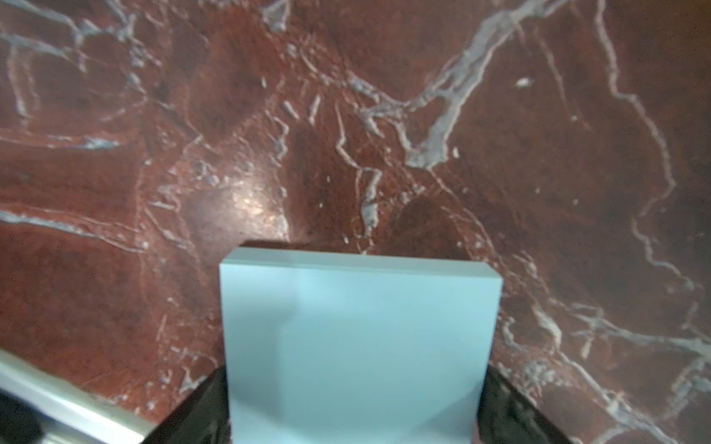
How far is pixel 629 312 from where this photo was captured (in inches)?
3.64

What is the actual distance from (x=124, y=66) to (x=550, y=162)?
11.8 centimetres

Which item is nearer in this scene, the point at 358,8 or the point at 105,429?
the point at 358,8

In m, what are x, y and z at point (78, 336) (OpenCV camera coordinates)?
(-0.092, 0.035, 0.093)

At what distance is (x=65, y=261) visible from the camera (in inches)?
3.38

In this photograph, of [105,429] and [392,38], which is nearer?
[392,38]

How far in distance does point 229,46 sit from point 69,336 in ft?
0.335

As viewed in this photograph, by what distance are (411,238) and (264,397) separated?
0.204ft

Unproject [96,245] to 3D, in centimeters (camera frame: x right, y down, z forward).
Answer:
(-7.9, 0.7, 8.5)

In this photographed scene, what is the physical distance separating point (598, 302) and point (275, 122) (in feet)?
0.368

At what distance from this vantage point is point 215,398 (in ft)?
0.275

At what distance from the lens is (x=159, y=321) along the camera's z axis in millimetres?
91

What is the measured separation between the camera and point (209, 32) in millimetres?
71

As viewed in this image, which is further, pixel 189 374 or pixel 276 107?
pixel 189 374

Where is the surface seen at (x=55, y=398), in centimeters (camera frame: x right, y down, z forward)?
(-10.4, 5.7, 9.7)

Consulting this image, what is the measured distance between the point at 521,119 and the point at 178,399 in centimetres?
13.9

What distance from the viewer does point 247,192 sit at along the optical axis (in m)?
0.081

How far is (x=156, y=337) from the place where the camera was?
0.093m

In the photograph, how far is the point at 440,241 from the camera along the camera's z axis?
3.37 inches

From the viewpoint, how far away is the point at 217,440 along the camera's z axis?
85mm

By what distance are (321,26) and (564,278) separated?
99mm
